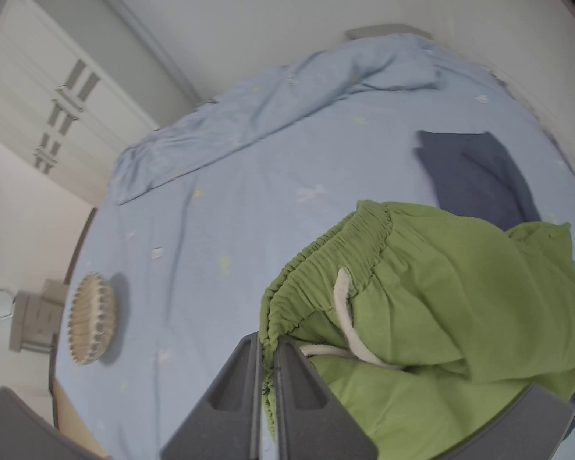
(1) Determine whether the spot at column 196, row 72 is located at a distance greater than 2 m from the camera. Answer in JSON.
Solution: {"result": false}
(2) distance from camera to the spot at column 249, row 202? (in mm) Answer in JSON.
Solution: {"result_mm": 384}
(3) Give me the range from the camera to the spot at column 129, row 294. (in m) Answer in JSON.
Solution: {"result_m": 0.390}
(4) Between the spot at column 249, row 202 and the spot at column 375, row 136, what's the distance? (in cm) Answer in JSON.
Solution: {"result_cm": 29.4}
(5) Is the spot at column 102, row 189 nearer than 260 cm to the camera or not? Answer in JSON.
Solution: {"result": true}
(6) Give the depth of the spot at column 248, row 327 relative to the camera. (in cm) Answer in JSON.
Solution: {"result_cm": 26.4}
